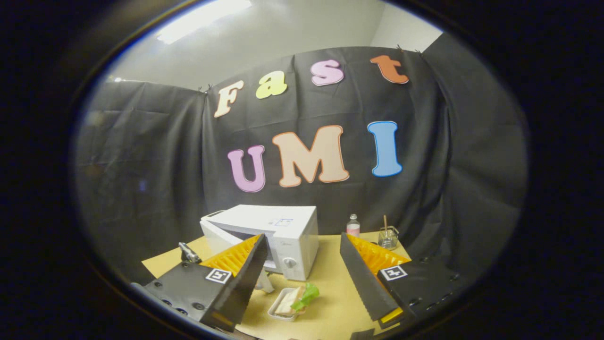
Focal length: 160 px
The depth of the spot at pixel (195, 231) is 86.1 centimetres.
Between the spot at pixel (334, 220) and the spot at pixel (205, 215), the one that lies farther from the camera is the spot at pixel (205, 215).
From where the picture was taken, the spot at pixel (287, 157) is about 76.4 centimetres away.
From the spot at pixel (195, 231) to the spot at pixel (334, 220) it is 102.2 centimetres.
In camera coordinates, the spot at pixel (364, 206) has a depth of 68.1 centimetres.
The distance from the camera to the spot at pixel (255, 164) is 82.3 centimetres.
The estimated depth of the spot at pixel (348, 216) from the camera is 70.6 centimetres.
